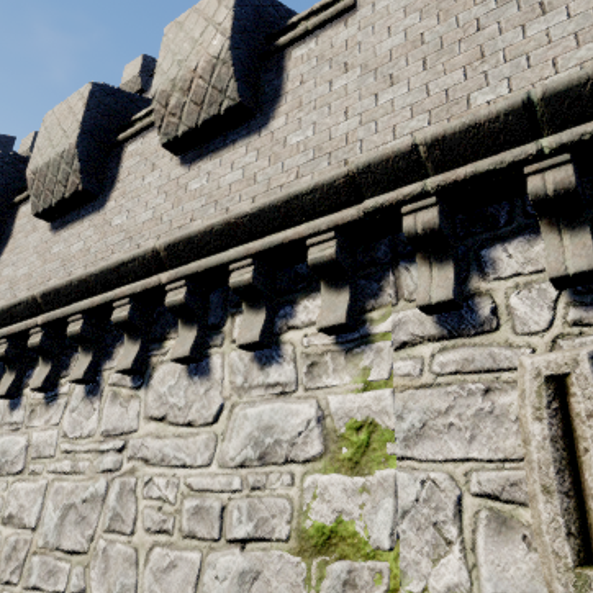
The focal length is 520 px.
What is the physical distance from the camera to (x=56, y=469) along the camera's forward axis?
6.93 metres

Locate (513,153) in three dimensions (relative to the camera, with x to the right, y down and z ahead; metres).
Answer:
(1.59, -1.06, 3.71)

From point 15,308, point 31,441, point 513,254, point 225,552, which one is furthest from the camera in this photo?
point 15,308

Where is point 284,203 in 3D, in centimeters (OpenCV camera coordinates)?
(-11, -90, 504)

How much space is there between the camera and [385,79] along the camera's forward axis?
15.4 feet

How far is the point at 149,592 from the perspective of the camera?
524cm

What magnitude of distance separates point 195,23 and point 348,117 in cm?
279

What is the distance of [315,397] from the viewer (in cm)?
473

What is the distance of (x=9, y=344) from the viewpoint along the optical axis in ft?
27.0

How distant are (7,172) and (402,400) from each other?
881cm

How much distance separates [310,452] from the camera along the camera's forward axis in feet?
15.0

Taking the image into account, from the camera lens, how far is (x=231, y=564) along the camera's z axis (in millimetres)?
4734

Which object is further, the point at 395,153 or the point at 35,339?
the point at 35,339

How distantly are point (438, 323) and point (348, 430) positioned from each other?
1168 millimetres

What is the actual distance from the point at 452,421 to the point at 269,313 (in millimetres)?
2191

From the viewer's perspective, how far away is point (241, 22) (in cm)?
597

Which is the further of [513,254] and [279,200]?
[279,200]

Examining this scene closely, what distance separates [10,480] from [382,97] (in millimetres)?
6988

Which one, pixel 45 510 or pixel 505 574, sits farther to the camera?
pixel 45 510

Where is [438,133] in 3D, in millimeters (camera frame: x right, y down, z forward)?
(1130, -1299, 4042)

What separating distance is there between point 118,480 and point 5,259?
4.87 meters

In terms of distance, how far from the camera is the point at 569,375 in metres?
3.32

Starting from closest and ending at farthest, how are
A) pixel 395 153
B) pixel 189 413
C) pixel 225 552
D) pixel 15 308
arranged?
pixel 395 153, pixel 225 552, pixel 189 413, pixel 15 308
